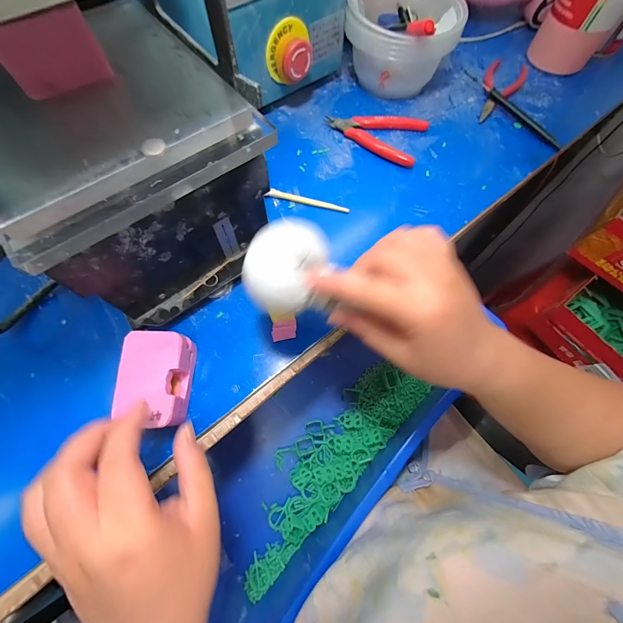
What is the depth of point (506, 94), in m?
0.38
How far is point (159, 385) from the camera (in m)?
0.22
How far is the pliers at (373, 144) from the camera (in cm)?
36.4
